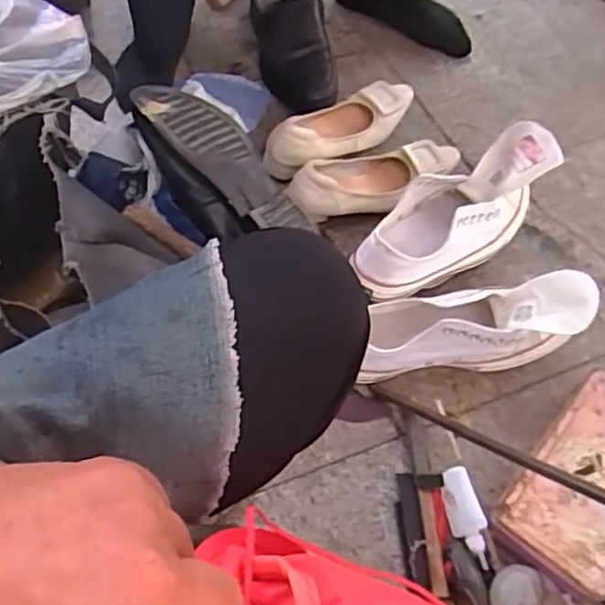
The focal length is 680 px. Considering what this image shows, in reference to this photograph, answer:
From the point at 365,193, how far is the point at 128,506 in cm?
72.2

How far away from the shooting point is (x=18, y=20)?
688mm

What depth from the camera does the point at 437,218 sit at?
862 mm

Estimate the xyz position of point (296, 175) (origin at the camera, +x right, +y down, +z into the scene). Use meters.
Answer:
(-0.010, -0.158, 0.861)

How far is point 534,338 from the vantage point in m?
0.789

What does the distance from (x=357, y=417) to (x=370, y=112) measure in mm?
434

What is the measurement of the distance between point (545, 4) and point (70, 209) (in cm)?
90.6

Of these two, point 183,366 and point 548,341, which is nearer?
point 183,366

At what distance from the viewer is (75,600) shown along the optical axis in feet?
0.601

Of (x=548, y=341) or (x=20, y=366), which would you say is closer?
(x=20, y=366)

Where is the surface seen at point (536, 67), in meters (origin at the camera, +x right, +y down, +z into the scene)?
(0.340, -0.349, 1.082)

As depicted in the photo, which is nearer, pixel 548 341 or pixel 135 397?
pixel 135 397

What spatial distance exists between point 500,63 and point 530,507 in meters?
0.674

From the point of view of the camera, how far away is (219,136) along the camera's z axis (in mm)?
762

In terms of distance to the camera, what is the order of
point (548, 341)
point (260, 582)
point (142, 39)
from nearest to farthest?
point (260, 582)
point (548, 341)
point (142, 39)

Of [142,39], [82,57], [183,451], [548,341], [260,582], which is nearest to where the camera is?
[260,582]

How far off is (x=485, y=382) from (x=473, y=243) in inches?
6.26

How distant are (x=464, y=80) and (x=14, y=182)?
2.326 feet

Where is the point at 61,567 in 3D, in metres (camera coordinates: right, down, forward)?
(-0.071, 0.078, 0.189)

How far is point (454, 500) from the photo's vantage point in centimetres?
70.7

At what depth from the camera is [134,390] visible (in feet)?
1.078

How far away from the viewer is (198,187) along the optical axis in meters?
0.743

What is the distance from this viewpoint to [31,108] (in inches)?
24.88
